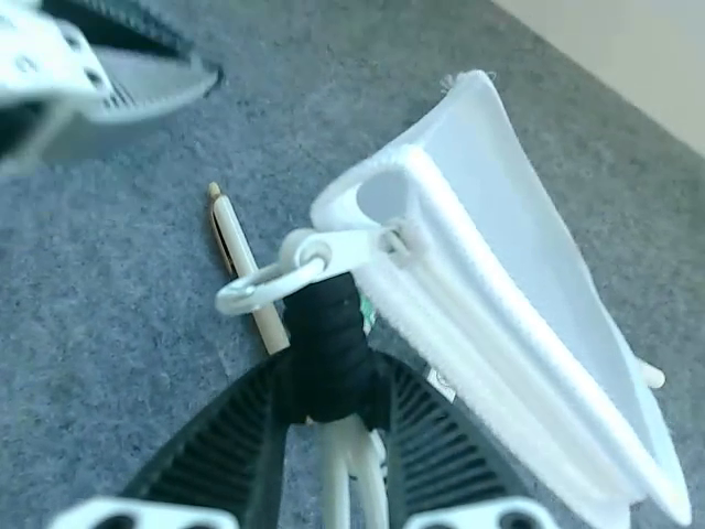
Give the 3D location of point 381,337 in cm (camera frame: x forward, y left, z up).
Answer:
(25.7, -0.8, -3.8)

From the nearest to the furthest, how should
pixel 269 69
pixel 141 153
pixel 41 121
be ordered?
1. pixel 41 121
2. pixel 141 153
3. pixel 269 69

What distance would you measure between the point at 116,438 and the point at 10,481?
0.126ft

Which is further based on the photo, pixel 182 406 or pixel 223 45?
pixel 223 45

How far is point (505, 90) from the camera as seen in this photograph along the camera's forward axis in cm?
41.2

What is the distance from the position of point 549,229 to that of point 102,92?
27.1 centimetres

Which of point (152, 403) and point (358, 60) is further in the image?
point (358, 60)

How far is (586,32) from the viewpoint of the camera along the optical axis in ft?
1.459

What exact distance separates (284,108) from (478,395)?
263mm

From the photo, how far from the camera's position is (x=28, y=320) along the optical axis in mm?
220

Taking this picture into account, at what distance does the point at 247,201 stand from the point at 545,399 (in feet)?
0.676

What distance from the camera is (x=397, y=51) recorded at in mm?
409

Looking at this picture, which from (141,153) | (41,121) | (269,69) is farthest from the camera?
(269,69)

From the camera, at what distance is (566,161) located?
37.8 centimetres

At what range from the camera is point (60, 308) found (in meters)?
0.226

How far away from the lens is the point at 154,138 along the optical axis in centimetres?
29.5

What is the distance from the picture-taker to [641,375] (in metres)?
0.280

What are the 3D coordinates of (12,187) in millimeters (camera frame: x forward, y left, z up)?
(254, 181, 40)

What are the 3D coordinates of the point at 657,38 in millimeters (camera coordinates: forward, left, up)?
(408, -239, 187)

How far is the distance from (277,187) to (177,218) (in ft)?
0.196

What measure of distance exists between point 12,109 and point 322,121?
0.243m

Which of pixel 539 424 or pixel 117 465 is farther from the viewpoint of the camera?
pixel 117 465

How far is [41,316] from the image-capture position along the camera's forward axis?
222 millimetres
